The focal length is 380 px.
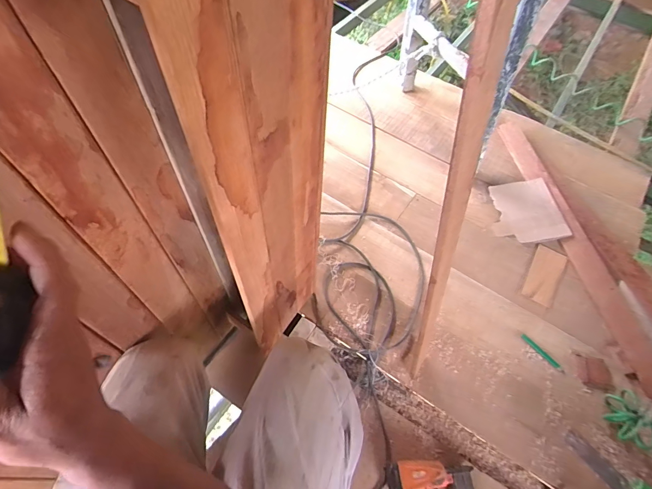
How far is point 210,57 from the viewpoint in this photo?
28.0 centimetres

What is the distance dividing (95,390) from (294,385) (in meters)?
0.310

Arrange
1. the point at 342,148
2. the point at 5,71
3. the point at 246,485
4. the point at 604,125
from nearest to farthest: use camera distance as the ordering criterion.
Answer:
the point at 5,71 < the point at 246,485 < the point at 342,148 < the point at 604,125

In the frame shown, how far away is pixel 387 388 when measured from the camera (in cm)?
84.9

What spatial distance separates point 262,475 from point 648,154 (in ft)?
8.609

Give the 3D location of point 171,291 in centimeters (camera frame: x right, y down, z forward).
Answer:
(-24.8, 7.5, 60.3)

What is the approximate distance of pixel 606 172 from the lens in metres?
1.064

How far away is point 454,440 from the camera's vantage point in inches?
31.26

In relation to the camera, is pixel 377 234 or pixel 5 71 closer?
pixel 5 71

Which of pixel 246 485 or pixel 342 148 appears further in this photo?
pixel 342 148

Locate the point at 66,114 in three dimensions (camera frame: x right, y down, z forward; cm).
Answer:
(-22.5, -11.3, 32.6)

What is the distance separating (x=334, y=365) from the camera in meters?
0.588

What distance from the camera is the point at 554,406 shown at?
0.779 meters

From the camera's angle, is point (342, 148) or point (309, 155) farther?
point (342, 148)

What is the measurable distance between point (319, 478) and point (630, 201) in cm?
104.4

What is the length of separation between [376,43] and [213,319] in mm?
1301

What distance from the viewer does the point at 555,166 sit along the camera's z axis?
108.2 cm

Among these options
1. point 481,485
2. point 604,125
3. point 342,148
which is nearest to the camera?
point 481,485

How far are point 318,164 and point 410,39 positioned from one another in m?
0.867

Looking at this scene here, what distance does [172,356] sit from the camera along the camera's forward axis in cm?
56.5

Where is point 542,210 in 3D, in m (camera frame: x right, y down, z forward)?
(0.569, -0.090, 0.989)

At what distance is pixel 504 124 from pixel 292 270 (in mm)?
935

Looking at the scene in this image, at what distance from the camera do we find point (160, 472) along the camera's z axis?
28.1cm
